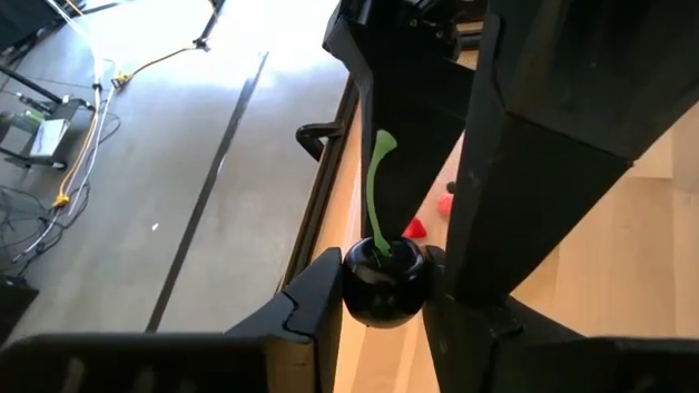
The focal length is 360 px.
Which one's further back, the spot at pixel column 88, row 61 or the spot at pixel column 409, row 56?

The spot at pixel column 88, row 61.

Which one's further back, the spot at pixel column 59, row 82 or the spot at pixel column 592, row 200?

The spot at pixel column 59, row 82.

Which one's further back, the spot at pixel column 272, row 42 or the spot at pixel column 294, row 174?

The spot at pixel column 272, row 42.

Say the depth of the spot at pixel column 368, row 312. (Unit: cm)

About 9 centimeters.

Can you measure the spot at pixel column 59, row 82 to the spot at pixel column 592, row 200? (Unit: cm)

About 396 centimeters.

Distance from the spot at pixel column 294, row 174 to the spot at pixel column 409, row 56? (Unit: cm)

About 157 centimeters.

